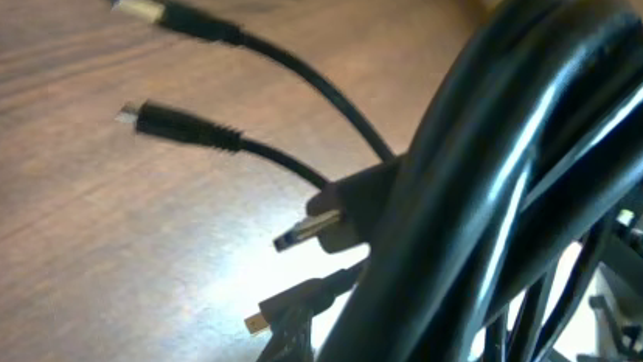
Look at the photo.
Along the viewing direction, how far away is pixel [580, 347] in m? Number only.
2.491
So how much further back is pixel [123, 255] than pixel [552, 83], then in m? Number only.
0.275
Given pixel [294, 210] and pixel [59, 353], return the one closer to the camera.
pixel [59, 353]
